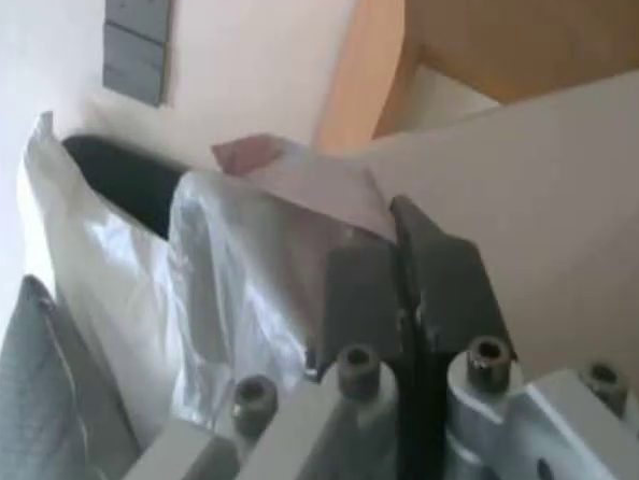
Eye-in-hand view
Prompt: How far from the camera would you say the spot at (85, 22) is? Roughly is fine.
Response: 740 mm

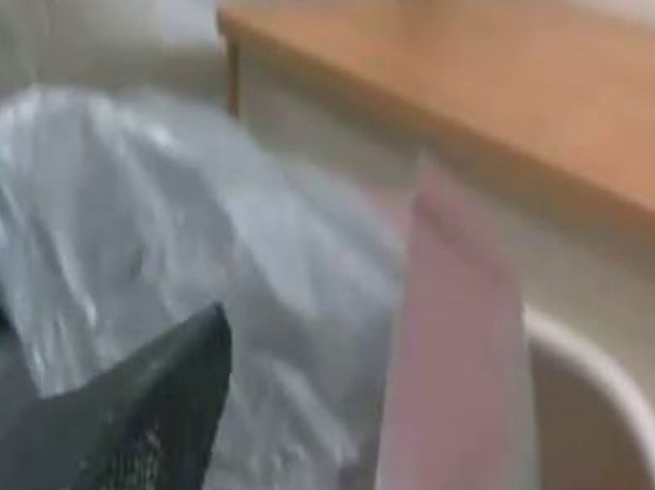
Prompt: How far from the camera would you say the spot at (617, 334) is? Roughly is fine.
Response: 386 mm

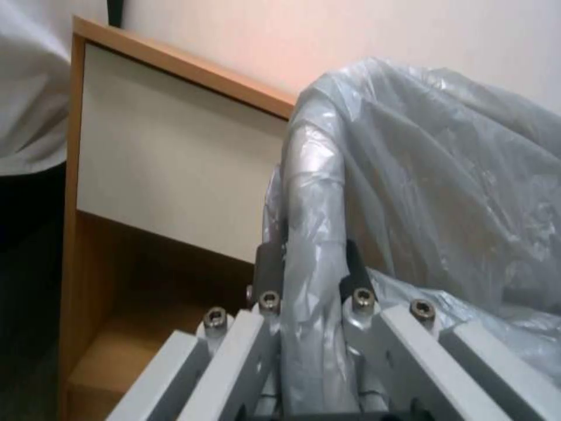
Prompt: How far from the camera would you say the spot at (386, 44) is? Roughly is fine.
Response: 635 mm

